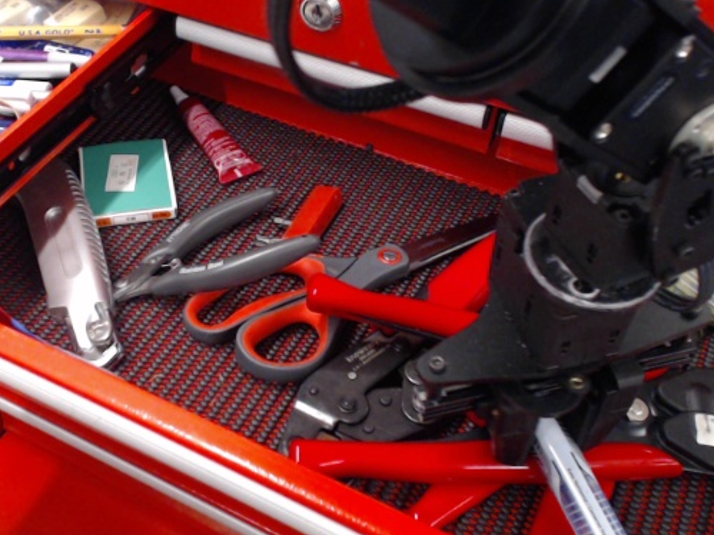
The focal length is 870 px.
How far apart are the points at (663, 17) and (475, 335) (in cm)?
14.1
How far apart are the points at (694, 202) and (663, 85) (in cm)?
6.5
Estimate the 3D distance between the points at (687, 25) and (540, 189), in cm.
11.4
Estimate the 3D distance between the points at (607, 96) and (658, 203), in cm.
4.1
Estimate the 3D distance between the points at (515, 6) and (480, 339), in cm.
17.1
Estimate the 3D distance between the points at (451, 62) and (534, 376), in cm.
16.5
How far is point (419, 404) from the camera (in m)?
0.301
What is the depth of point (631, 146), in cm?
19.0
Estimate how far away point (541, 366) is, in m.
0.283
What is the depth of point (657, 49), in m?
0.176
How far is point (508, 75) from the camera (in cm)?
14.9
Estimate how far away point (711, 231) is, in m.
0.229
